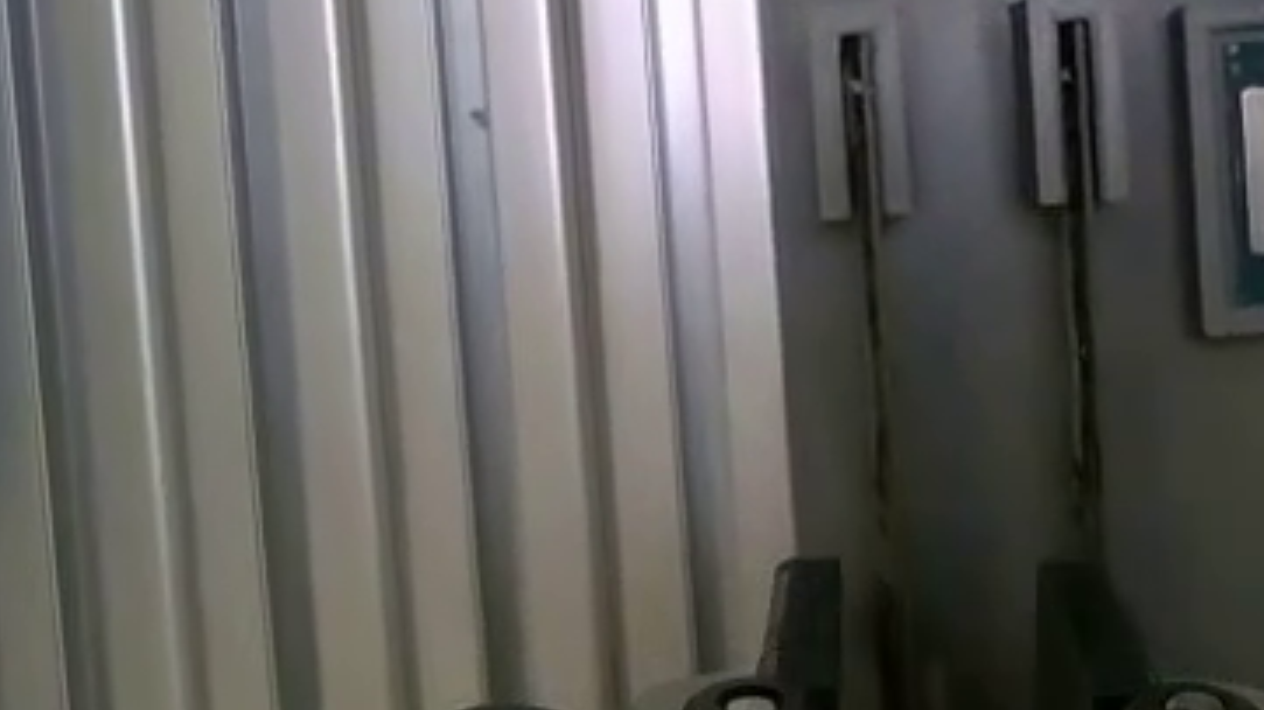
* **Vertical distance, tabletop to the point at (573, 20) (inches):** 0.0
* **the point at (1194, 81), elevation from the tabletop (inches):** 0.8
